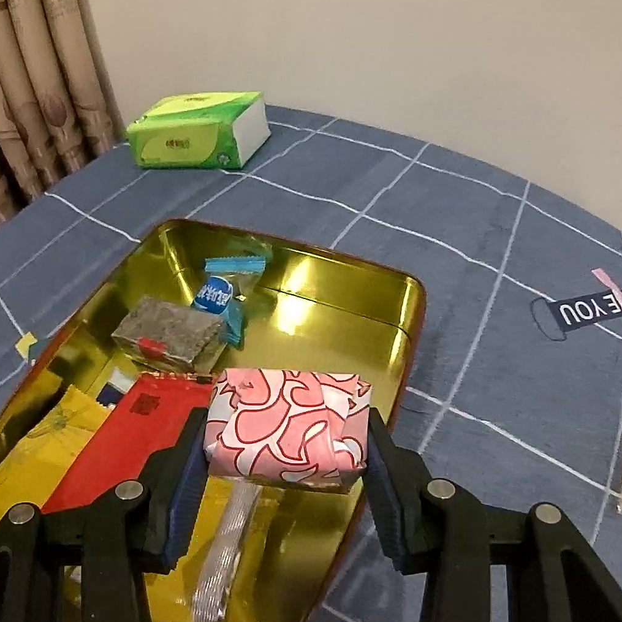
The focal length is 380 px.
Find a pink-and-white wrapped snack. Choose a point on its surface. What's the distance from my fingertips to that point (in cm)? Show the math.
Where the fingertips would meet: pixel (287, 425), depth ≈ 12.9 cm
Pink-and-white wrapped snack: pixel (290, 432), depth ≈ 10.2 cm
Forward = object depth - fingertip depth = 10.2 - 12.9 = -2.7 cm
Right of the fingertips ≈ 0.1 cm
Down from the fingertips ≈ -0.6 cm
Distance = √(forward² + right² + down²) = √((-2.7)² + 0.1² + (-0.6)²) = 2.8 cm
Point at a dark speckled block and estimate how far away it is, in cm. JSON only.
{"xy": [166, 336], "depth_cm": 20.6}
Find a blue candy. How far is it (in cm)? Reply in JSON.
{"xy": [225, 290], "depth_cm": 22.6}
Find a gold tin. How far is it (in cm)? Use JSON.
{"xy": [346, 271], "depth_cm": 21.2}
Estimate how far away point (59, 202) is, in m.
0.38
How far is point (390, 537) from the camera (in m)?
0.07
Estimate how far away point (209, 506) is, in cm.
13.7
